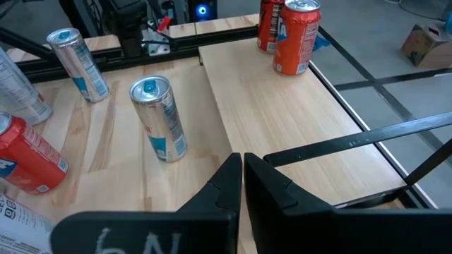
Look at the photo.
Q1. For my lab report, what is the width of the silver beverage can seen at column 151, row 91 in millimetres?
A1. roughly 47 mm

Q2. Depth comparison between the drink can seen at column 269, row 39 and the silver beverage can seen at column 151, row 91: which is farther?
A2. the drink can

